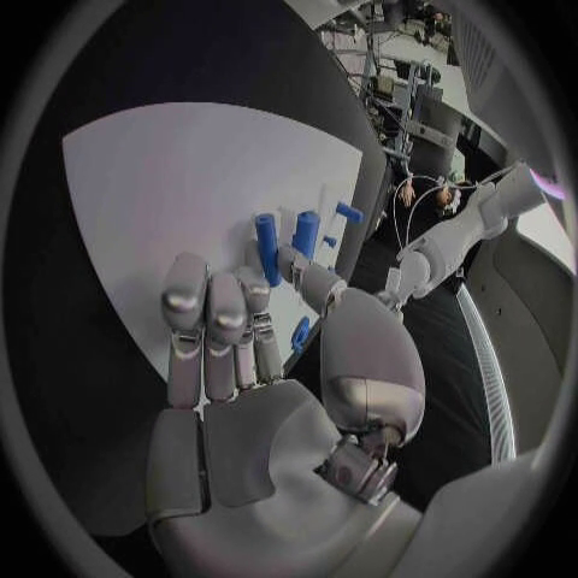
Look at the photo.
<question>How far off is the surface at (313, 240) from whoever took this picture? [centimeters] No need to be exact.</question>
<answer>about 17 cm</answer>
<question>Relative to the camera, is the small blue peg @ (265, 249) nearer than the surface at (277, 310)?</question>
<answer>yes</answer>
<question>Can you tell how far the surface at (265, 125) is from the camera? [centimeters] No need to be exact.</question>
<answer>about 10 cm</answer>
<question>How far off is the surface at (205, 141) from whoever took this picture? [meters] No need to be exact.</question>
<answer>about 0.08 m</answer>
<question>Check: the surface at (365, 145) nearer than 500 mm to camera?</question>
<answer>yes</answer>
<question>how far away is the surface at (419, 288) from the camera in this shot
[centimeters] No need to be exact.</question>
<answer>about 34 cm</answer>
